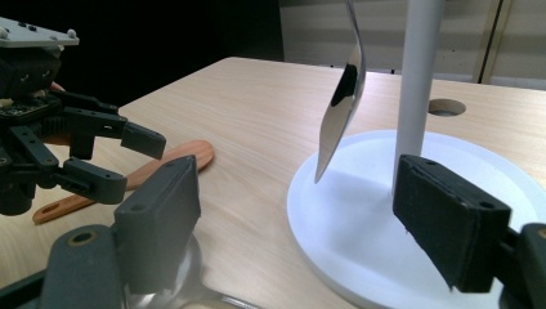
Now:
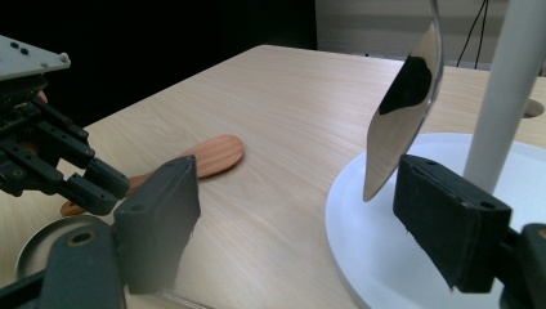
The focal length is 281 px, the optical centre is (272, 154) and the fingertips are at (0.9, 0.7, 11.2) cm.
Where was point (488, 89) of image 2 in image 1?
[402, 87]
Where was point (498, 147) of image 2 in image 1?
[415, 134]
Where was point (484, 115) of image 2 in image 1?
[402, 109]
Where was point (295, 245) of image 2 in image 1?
[261, 230]
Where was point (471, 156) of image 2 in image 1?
[398, 144]
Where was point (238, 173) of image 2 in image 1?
[210, 173]
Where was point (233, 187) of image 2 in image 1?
[205, 185]
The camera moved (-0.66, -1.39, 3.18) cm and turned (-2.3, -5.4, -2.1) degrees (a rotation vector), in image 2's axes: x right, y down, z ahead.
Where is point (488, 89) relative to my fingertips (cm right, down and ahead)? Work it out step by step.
Match in image 1: (402, 87)
Lens distortion: small
Corrected for the turn = (402, 87) rotated by (2.3, 5.4, 2.1) degrees = (440, 77)
Disparity in x = 440 - 488 = -48 px
Pixels from centre = 440 - 272 = 168 px
Depth = (focal length · move right - pixels from centre · move ahead) / disparity = (281 · (-0.66) - 168 · 3.18) / (-48) = (-185.46 - 534.24) / (-48) = -719.7 / (-48) = 15.0 cm
Right of the camera ≈ 11.7 cm
Down from the camera ≈ -3.5 cm
From the fingertips = (right, down, depth) - fingertips = (11.7, -3.5, 15.0) - (0.9, 0.7, 11.2) = (10.8, -4.2, 3.8) cm
Would closing now pinch that exact spot? no
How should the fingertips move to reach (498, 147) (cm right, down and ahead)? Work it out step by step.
Match in image 1: (415, 134)
Lens distortion: small
Corrected for the turn = (415, 134) rotated by (2.3, 5.4, 2.1) degrees = (452, 127)
Disparity in x = 452 - 498 = -46 px
Pixels from centre = 452 - 272 = 180 px
Depth = (focal length · move right - pixels from centre · move ahead) / disparity = (281 · (-0.66) - 180 · 3.18) / (-46) = (-185.46 - 572.4) / (-46) = -757.86 / (-46) = 16.5 cm
Right of the camera ≈ 13.5 cm
Down from the camera ≈ -0.4 cm
From the fingertips = (right, down, depth) - fingertips = (13.5, -0.4, 16.5) - (0.9, 0.7, 11.2) = (12.6, -1.1, 5.3) cm
Would closing now pinch that exact spot? no
